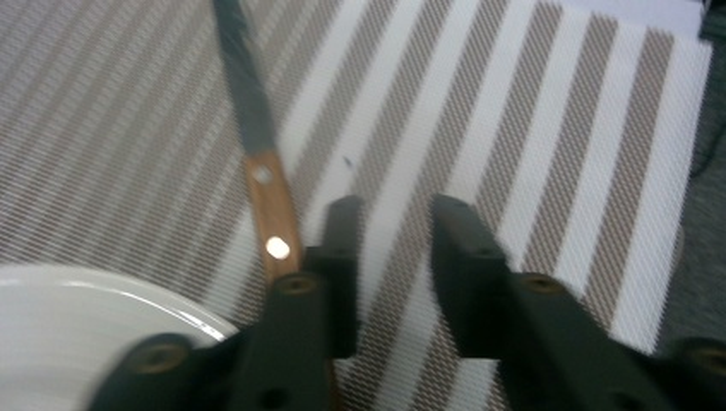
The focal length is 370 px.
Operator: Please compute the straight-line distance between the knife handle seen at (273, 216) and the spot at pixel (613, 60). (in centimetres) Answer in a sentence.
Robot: I get 14.8 cm.
